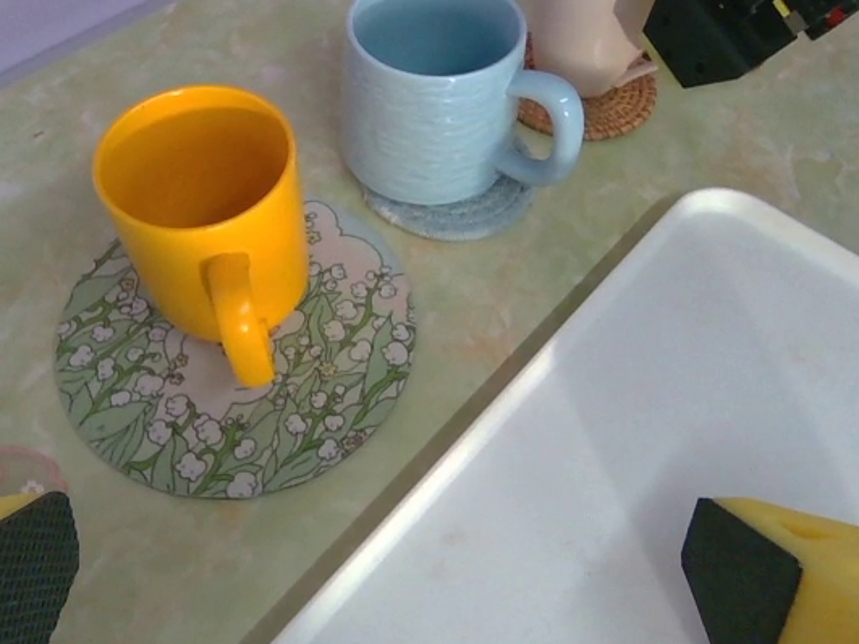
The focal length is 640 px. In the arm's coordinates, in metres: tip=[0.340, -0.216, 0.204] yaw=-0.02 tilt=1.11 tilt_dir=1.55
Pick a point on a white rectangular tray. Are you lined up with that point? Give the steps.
White rectangular tray: pixel (720, 369)
Spot straight below the gripper: (380, 629)
Gap right in the picture: about 0.167 m
Gap up in the picture: about 0.114 m
Picture right, in the arm's axes = (cos(yaw), sin(yaw)) = (cos(-0.02), sin(-0.02)) = (1.000, -0.020)
Picture up, in the arm's axes = (-sin(yaw), cos(yaw)) = (0.020, 1.000)
Move = gap right * picture right + gap up * picture up = 0.167 * (1.000, -0.020) + 0.114 * (0.020, 1.000) = (0.169, 0.111) m
Target = tip + move = (0.340, -0.216) + (0.169, 0.111) = (0.509, -0.105) m
Length of the move = sqrt(0.169^2 + 0.111^2) = 0.202 m
Lined up (within 0.02 m)? 0.202 >= 0.02, so no
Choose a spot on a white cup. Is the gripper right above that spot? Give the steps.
White cup: pixel (581, 18)
Spot straight below the gripper: (380, 629)
Gap right in the picture: about 0.112 m
Gap up in the picture: about 0.298 m
Picture right, in the arm's axes = (cos(yaw), sin(yaw)) = (cos(-0.02), sin(-0.02)) = (1.000, -0.020)
Picture up, in the arm's axes = (-sin(yaw), cos(yaw)) = (0.020, 1.000)
Move = gap right * picture right + gap up * picture up = 0.112 * (1.000, -0.020) + 0.298 * (0.020, 1.000) = (0.118, 0.296) m
Target = tip + move = (0.340, -0.216) + (0.118, 0.296) = (0.458, 0.080) m
Length of the move = sqrt(0.118^2 + 0.296^2) = 0.319 m
Lined up (within 0.02 m)? 0.319 >= 0.02, so no
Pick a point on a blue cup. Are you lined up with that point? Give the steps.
Blue cup: pixel (437, 80)
Spot straight below the gripper: (380, 629)
Gap right in the picture: about 0.026 m
Gap up in the picture: about 0.215 m
Picture right, in the arm's axes = (cos(yaw), sin(yaw)) = (cos(-0.02), sin(-0.02)) = (1.000, -0.020)
Picture up, in the arm's axes = (-sin(yaw), cos(yaw)) = (0.020, 1.000)
Move = gap right * picture right + gap up * picture up = 0.026 * (1.000, -0.020) + 0.215 * (0.020, 1.000) = (0.030, 0.214) m
Target = tip + move = (0.340, -0.216) + (0.030, 0.214) = (0.370, -0.002) m
Length of the move = sqrt(0.030^2 + 0.214^2) = 0.216 m
Lined up (within 0.02 m)? 0.216 >= 0.02, so no
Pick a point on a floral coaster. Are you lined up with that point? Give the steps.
Floral coaster: pixel (152, 398)
Spot straight below the gripper: (380, 629)
Gap right in the picture: about -0.109 m
Gap up in the picture: about 0.096 m
Picture right, in the arm's axes = (cos(yaw), sin(yaw)) = (cos(-0.02), sin(-0.02)) = (1.000, -0.020)
Picture up, in the arm's axes = (-sin(yaw), cos(yaw)) = (0.020, 1.000)
Move = gap right * picture right + gap up * picture up = -0.109 * (1.000, -0.020) + 0.096 * (0.020, 1.000) = (-0.107, 0.098) m
Target = tip + move = (0.340, -0.216) + (-0.107, 0.098) = (0.233, -0.118) m
Length of the move = sqrt((-0.107)^2 + 0.098^2) = 0.145 m
Lined up (within 0.02 m)? 0.145 >= 0.02, so no
